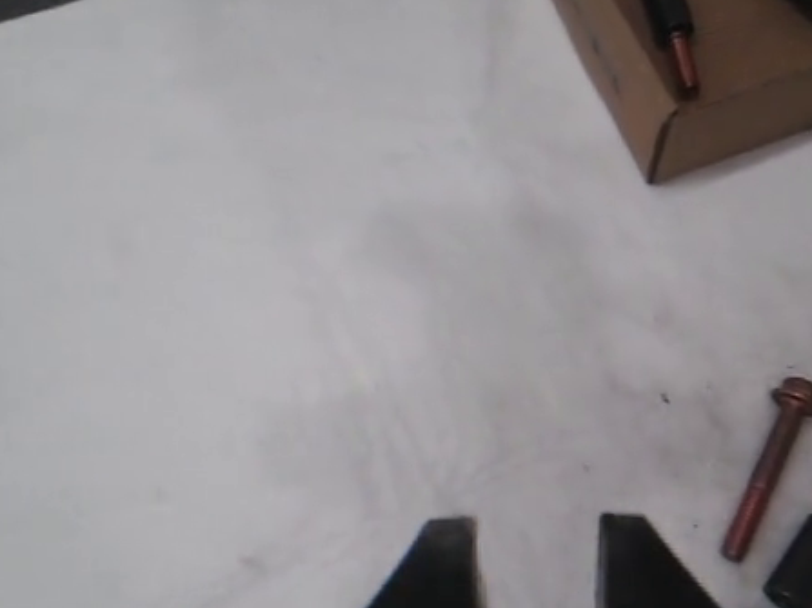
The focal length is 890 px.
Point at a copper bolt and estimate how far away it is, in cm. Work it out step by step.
Pixel: (800, 396)
Endpoints: (746, 556), (804, 380)
Apparent size = sqrt((804 - 746)**2 + (556 - 380)**2) = 185 px
Physical size ~ 7.0 cm
Distance from the camera = focal length * physical size / apparent size = 890 * 7.0 / 185 = 33.7 cm
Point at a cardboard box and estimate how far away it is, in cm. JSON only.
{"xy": [791, 97], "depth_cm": 36.1}
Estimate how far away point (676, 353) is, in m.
0.352
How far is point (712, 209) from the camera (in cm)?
37.7
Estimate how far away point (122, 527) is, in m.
0.324
